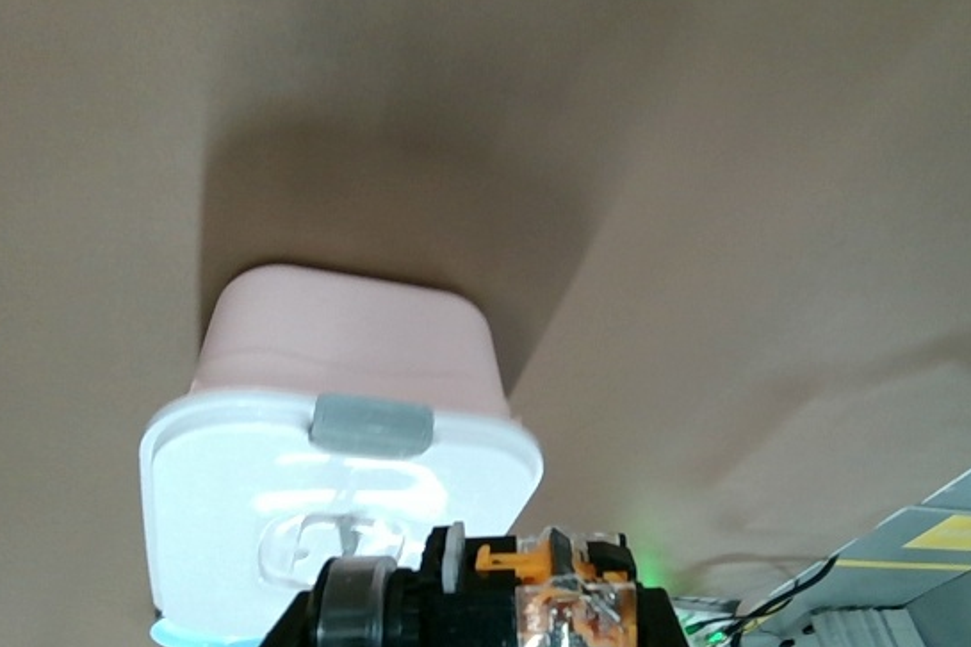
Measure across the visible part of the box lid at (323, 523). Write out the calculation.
Physical size ≈ 23.3 cm
Opposite edges: (145, 523), (510, 523)
Apparent size = 510 - 145 = 365 px
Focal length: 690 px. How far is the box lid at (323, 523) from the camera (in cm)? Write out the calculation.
Depth = focal length * physical size / apparent size = 690 * 23.3 / 365 = 44.0 cm
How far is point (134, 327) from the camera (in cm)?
50.3
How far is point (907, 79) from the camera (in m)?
0.42
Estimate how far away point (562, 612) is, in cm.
13.5
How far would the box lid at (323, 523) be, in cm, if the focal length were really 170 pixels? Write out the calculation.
Depth = focal length * physical size / apparent size = 170 * 23.3 / 365 = 10.9 cm
